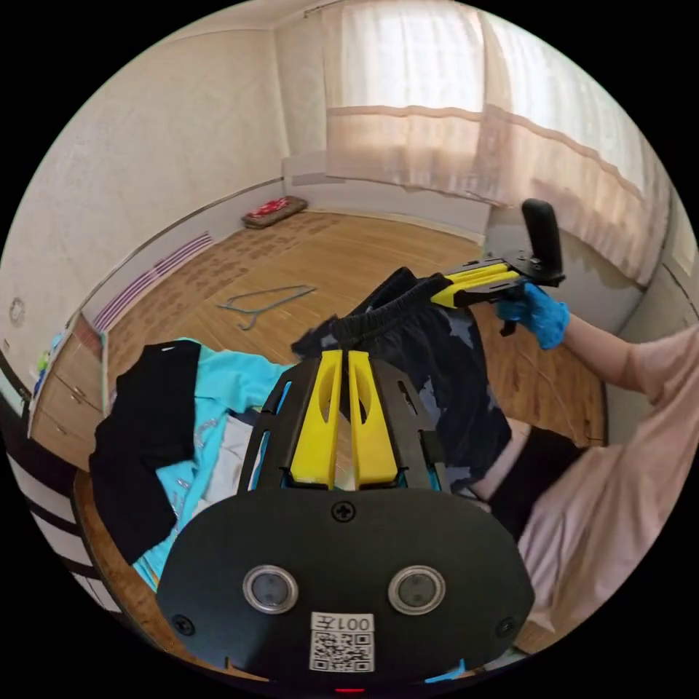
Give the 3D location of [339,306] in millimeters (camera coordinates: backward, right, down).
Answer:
(-684, -42, -163)

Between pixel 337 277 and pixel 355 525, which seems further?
pixel 337 277

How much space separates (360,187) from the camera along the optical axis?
126.6cm

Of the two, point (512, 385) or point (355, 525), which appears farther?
point (512, 385)

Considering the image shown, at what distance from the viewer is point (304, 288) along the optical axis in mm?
773

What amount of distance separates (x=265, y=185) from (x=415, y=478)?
2.296 meters

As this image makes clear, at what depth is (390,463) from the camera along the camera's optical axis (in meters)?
0.064

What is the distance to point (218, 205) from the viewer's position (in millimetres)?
1223

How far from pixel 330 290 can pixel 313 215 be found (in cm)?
115.3

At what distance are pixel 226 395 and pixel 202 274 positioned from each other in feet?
3.515

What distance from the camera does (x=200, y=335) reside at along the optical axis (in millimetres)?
667

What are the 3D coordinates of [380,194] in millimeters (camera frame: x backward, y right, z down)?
(-1232, 208, -1182)

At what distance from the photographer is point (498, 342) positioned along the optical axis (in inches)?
46.24

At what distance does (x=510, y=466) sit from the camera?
286 mm

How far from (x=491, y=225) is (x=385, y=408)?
64.63 inches

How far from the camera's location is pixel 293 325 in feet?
2.112

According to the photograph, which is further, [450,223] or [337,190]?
[337,190]

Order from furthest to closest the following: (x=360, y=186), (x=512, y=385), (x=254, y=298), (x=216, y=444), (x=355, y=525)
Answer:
(x=360, y=186) > (x=512, y=385) > (x=254, y=298) > (x=216, y=444) > (x=355, y=525)

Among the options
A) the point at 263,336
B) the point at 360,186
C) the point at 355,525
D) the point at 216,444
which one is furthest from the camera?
the point at 360,186

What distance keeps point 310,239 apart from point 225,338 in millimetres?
803

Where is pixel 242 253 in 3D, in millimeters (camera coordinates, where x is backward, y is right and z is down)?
(-1119, -710, -656)

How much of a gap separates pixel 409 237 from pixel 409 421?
120.2cm

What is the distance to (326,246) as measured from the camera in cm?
101.2
